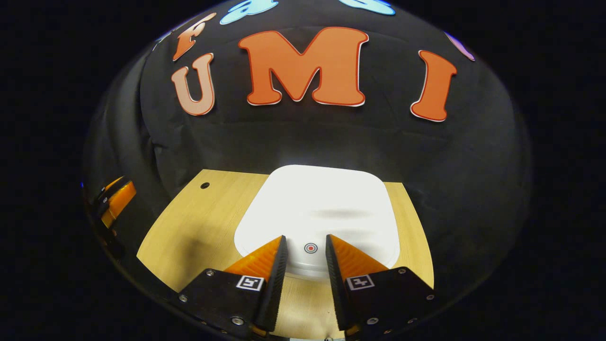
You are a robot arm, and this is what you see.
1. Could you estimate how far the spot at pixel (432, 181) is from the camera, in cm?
49.8 centimeters from the camera.
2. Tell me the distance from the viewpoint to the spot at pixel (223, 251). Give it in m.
Around 0.380 meters.
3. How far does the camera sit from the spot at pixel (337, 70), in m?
About 0.278 meters.
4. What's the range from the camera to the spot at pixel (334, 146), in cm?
47.6 centimeters.
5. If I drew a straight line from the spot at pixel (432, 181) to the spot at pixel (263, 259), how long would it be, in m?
That's roughly 0.726 meters.
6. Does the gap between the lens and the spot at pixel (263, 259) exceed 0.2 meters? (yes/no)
No
